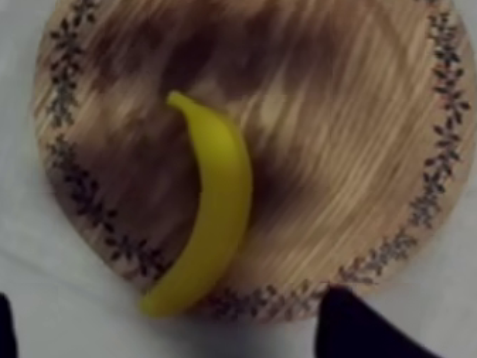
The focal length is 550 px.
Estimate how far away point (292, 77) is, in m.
0.358
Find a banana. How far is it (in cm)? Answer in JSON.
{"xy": [198, 269], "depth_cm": 33.7}
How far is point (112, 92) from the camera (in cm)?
37.4
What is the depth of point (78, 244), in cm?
38.6
